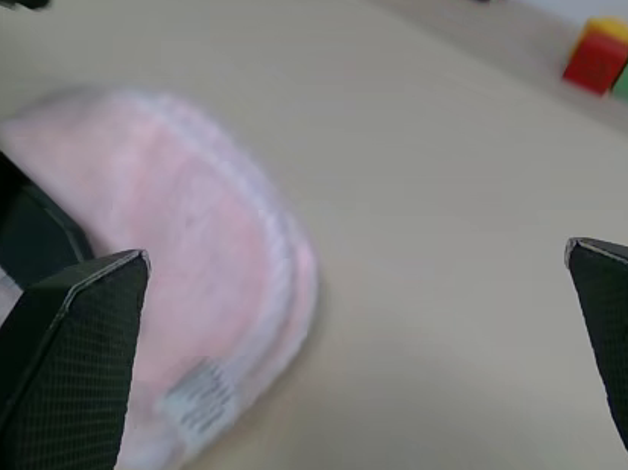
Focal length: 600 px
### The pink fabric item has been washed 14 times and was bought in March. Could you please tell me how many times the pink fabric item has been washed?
14 times

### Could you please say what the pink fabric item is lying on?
A plain beige surface

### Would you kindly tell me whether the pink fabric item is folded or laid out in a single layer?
The pink fabric item is folded.

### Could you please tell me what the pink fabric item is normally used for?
Drying or wiping things

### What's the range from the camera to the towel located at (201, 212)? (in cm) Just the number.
22.6

